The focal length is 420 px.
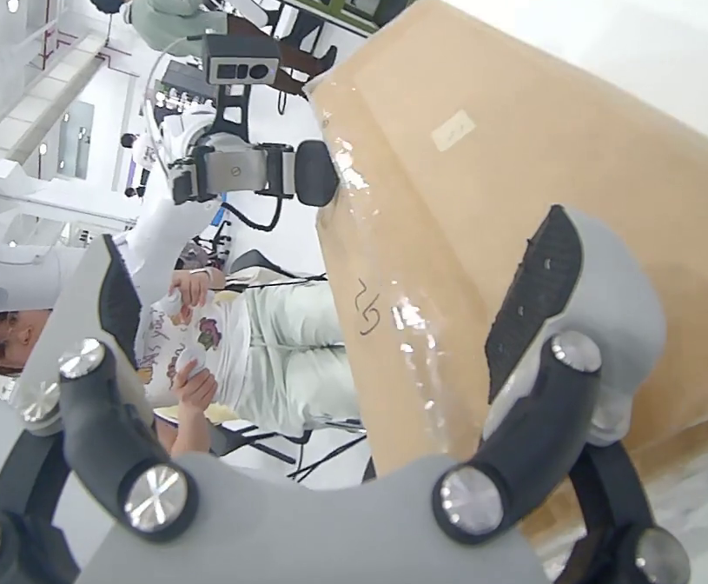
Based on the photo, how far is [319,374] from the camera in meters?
0.998

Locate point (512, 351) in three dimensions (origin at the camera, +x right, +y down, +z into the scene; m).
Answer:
(0.032, 0.012, 0.087)

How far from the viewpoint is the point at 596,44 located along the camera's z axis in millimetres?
324

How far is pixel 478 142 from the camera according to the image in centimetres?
19.8

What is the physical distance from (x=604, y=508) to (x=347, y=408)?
37.85 inches

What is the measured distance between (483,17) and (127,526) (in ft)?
1.858

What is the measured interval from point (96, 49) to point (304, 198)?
22.336 feet

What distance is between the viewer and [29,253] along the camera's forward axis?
52.7cm

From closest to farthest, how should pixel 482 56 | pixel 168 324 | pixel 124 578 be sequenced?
pixel 124 578, pixel 482 56, pixel 168 324

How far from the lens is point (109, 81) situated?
516.3 centimetres

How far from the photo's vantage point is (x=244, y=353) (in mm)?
1058

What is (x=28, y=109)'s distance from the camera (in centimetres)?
482.0

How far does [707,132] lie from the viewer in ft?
0.817

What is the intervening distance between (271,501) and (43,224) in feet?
20.611

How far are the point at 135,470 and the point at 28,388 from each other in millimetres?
34

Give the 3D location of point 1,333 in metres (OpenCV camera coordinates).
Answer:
(-0.731, 0.092, 0.826)

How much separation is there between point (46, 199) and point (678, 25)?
6125 millimetres

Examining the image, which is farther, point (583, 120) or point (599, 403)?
point (583, 120)

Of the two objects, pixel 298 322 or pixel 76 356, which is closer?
pixel 76 356

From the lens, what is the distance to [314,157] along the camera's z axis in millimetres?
340

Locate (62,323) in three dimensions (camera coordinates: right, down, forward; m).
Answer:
(-0.064, 0.007, 0.089)

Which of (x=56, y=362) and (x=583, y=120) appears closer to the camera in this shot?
(x=56, y=362)

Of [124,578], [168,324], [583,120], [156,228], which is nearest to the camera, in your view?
[124,578]
